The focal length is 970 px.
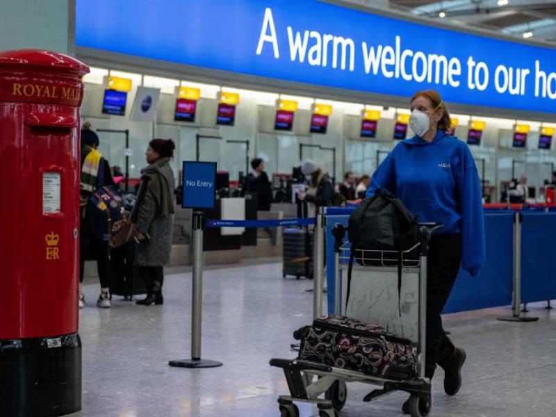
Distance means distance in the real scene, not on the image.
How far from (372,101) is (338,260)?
14.8 meters

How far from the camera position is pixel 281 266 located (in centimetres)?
1592

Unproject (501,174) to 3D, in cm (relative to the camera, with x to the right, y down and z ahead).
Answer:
(717, -110, 3100)

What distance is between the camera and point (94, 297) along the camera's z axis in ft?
36.1

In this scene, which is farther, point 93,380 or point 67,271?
point 93,380

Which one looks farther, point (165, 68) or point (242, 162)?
point (242, 162)

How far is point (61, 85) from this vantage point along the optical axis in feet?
16.3

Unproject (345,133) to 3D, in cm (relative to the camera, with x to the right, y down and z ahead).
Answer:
(181, -201, 2605)

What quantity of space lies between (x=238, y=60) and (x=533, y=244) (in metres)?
8.75

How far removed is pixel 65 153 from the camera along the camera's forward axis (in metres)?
5.05

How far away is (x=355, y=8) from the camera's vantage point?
19266 millimetres

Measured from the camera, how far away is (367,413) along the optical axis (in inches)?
205

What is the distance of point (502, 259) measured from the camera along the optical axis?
931 centimetres

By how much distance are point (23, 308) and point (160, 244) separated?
5123 millimetres

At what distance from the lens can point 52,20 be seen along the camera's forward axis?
18.4 feet

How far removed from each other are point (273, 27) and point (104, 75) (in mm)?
4050

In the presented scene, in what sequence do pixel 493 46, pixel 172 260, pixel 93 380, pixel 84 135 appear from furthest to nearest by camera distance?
pixel 493 46
pixel 172 260
pixel 84 135
pixel 93 380

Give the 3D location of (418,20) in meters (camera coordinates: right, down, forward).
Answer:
(3.01, -4.04, 20.75)

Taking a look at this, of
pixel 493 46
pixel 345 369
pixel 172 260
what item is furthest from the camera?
pixel 493 46

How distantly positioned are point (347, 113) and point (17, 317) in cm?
2164

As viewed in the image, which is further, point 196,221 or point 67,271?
point 196,221

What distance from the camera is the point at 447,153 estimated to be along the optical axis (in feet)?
17.4

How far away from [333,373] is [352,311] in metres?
0.54
